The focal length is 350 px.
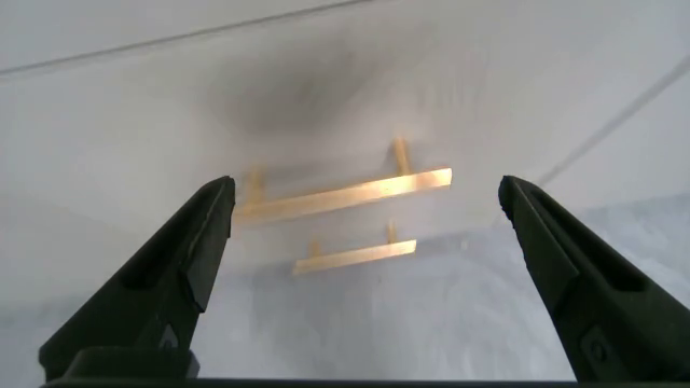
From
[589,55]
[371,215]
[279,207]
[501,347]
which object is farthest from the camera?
[501,347]

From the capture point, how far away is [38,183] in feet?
0.665

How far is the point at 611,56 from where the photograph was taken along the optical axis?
18.9cm

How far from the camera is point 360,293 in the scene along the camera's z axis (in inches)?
26.04

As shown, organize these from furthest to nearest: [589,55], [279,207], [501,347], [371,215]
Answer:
[501,347] → [371,215] → [279,207] → [589,55]

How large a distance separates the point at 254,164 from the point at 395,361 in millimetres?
522

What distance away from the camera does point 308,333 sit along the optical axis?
65.5cm

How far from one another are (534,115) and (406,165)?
0.299 ft

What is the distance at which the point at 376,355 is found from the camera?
627mm

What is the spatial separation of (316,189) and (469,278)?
1.539 feet

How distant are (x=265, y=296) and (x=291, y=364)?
0.133 meters

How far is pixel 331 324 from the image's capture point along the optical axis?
65.3 centimetres

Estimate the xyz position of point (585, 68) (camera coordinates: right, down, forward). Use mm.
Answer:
(137, -70, 195)

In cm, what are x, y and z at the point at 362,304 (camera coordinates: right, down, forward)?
(3.9, 20.6, 65.6)

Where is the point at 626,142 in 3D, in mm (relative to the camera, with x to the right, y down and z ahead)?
(262, -47, 320)

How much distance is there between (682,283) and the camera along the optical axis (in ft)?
1.943

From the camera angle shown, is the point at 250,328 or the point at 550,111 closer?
the point at 550,111

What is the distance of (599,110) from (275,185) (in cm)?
23.8

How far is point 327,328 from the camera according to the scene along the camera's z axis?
65.3 cm

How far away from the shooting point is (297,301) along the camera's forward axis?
2.216ft

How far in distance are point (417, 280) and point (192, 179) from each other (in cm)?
51.2

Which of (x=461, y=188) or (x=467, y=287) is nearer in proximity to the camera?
(x=461, y=188)

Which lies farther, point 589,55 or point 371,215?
point 371,215
